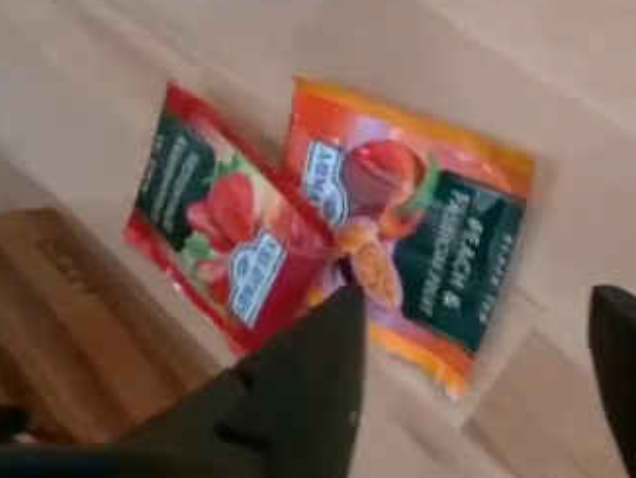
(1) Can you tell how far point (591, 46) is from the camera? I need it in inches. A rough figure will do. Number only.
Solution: 5
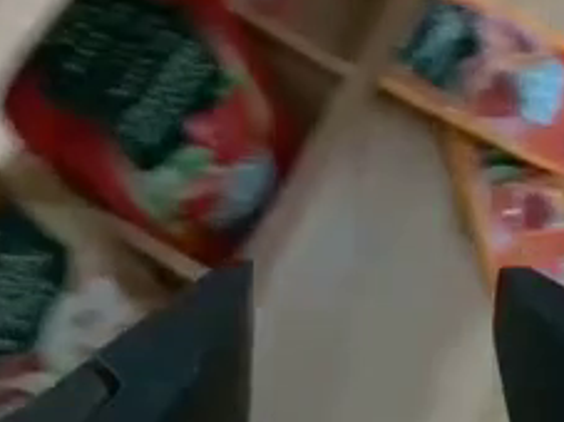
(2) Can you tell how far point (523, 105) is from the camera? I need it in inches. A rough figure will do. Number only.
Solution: 12
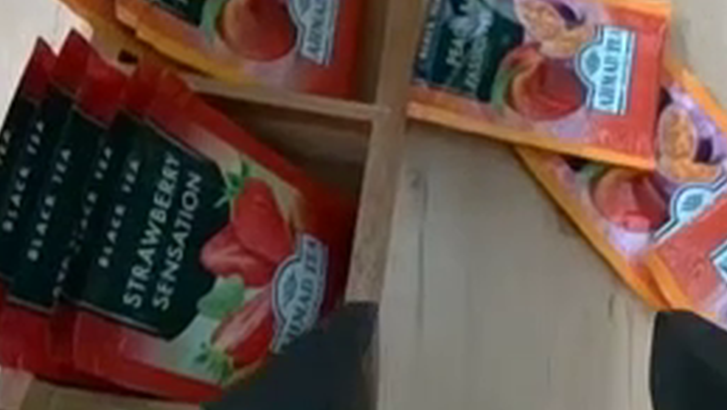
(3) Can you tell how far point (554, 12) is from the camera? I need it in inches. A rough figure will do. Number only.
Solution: 11
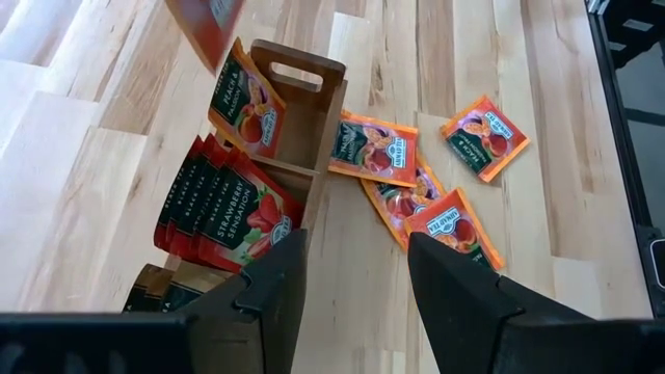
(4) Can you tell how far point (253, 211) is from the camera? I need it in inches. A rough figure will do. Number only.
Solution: 8
